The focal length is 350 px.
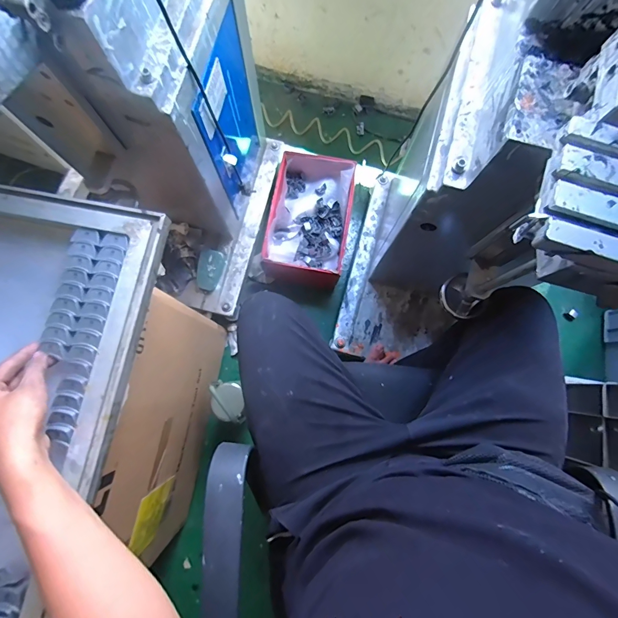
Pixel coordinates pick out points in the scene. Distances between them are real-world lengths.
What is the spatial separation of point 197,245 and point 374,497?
2.793 feet

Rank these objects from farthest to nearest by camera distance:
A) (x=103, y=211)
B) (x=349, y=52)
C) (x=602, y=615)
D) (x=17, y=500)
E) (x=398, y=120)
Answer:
(x=398, y=120), (x=349, y=52), (x=103, y=211), (x=17, y=500), (x=602, y=615)

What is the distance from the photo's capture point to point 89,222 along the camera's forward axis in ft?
1.541

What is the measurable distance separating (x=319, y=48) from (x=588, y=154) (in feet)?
3.592

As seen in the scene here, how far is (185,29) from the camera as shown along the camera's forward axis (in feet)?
1.781

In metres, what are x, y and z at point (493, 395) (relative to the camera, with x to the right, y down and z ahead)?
(0.273, 0.128, 0.516)

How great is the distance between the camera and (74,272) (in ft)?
1.508

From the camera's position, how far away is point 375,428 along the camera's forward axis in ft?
1.758

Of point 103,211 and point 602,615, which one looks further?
point 103,211

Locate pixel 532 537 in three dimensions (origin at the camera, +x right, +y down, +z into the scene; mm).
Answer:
(151, 155, 236)

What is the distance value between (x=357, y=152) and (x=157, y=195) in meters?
0.695

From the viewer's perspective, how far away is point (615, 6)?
396 mm

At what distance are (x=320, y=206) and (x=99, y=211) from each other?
0.755 m

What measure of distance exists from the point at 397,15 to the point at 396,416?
103.2 centimetres

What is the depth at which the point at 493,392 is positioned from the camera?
51.7 cm

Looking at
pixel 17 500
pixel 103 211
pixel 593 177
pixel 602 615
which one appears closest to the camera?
pixel 602 615

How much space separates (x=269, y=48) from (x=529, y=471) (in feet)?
4.437

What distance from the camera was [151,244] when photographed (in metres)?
0.468

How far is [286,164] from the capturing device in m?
1.108

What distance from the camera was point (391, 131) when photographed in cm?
127.3

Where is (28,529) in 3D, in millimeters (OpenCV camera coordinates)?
(-257, 201, 319)

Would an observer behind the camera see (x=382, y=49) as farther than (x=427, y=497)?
Yes

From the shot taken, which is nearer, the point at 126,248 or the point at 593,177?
the point at 593,177
